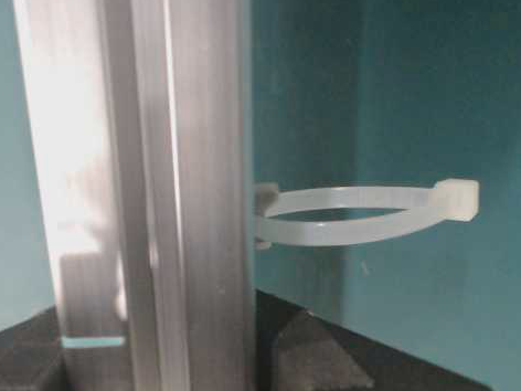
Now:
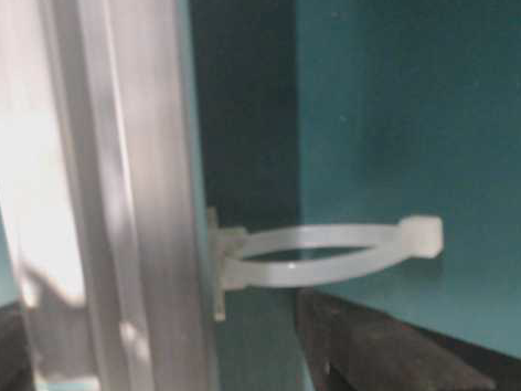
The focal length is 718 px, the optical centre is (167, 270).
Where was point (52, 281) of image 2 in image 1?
moved
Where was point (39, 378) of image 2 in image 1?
moved
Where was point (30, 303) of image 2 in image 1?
moved
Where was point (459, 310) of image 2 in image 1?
hidden
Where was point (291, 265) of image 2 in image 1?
moved
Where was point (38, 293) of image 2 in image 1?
moved
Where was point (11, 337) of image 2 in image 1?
on the gripper
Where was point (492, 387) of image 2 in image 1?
on the gripper
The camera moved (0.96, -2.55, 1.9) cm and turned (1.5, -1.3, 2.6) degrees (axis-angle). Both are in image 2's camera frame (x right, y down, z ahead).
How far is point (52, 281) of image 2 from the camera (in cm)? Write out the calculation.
Same point in image 1: it moved, so can't triangulate
Estimated depth ~ 11.2 cm
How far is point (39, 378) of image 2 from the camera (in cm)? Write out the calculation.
Same point in image 1: it moved, so can't triangulate
Estimated depth ~ 11.8 cm
